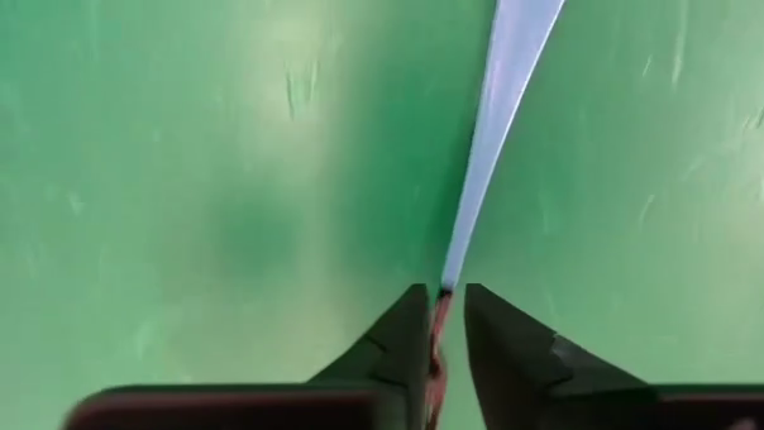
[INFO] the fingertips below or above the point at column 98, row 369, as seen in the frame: above
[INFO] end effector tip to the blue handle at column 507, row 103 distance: 5.5 cm
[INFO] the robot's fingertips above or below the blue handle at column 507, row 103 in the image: below
